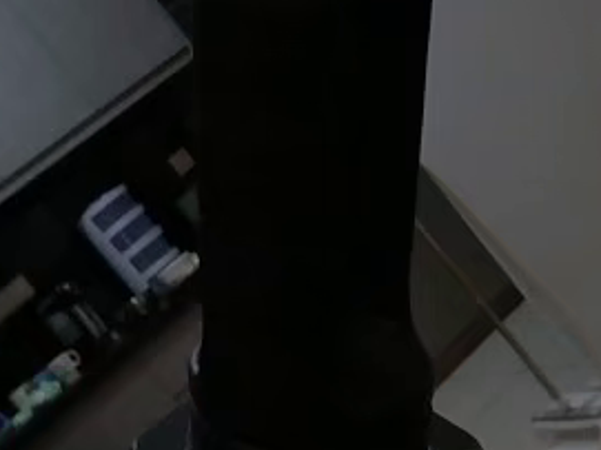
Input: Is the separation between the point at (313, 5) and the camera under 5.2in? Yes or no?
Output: Yes.
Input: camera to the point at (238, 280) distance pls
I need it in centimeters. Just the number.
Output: 7.4
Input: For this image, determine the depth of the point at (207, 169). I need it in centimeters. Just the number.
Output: 7.4
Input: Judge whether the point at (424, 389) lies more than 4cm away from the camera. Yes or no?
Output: Yes.
